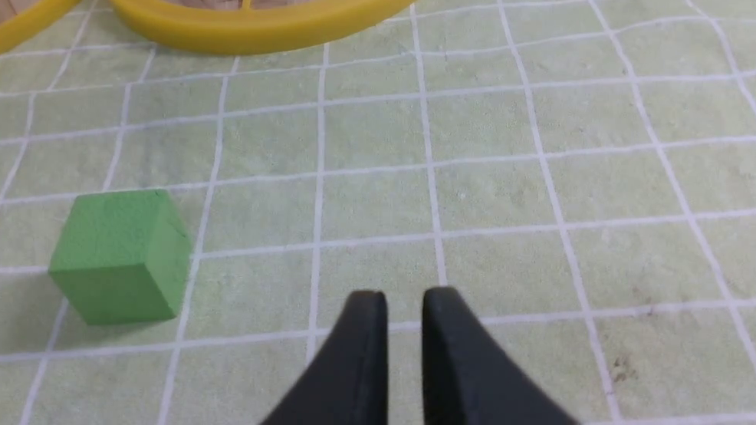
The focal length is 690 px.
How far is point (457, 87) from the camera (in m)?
0.336
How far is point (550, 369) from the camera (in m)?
0.228
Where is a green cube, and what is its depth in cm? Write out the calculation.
Pixel: (121, 258)
Edge pixels: (51, 262), (190, 253)
Size in pixels = √((190 - 51)² + (262 - 253)²) = 139 px
Real size ≈ 5.0 cm
Depth = focal length · real size / size in pixels = 690 · 5.0 / 139 = 24.8 cm
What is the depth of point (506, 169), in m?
0.294
